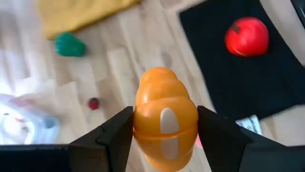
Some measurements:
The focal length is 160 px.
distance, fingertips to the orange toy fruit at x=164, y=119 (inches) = 1
